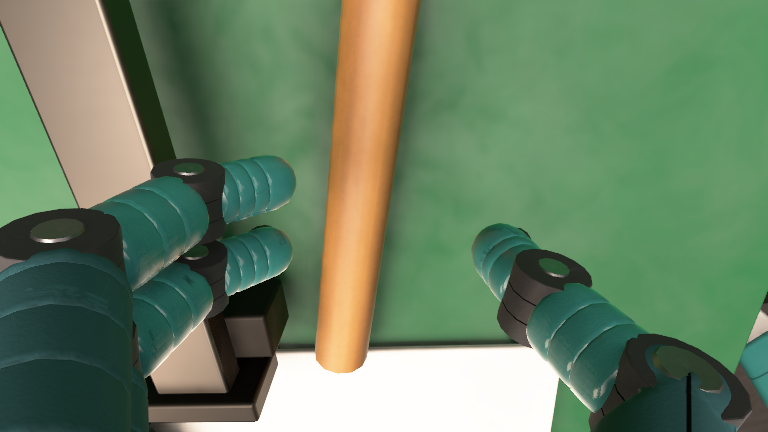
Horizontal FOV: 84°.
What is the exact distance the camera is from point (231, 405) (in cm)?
18.6

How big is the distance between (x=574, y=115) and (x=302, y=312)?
16.7 centimetres

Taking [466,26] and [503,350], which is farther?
[503,350]

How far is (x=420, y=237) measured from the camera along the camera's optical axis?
21.1 centimetres

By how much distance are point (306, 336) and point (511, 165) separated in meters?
0.146

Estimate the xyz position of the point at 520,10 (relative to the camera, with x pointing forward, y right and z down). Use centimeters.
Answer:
(16.5, 5.2, -7.9)

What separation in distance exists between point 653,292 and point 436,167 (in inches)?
5.21

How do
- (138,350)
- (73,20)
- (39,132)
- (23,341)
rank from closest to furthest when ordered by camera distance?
(23,341) → (138,350) → (73,20) → (39,132)

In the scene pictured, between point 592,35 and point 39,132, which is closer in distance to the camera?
point 592,35

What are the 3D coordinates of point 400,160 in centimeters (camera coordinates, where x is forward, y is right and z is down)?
(19.4, 0.7, -2.5)

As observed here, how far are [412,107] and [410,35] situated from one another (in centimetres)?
3.7

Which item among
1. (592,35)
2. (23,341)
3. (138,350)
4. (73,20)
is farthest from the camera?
(592,35)

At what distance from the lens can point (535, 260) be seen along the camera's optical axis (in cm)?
10.6

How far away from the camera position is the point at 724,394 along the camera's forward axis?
0.072m

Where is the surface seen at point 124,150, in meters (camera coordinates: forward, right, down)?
(0.141, -0.085, -0.022)

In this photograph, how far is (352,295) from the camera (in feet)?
0.640

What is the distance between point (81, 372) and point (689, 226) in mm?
236

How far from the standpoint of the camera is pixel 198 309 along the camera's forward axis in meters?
0.102

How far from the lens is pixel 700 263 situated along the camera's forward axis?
0.692 feet

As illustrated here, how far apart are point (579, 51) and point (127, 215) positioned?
16.8cm

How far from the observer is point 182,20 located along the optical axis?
17.1 centimetres

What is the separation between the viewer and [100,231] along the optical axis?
0.236ft

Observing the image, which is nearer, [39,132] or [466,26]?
[466,26]
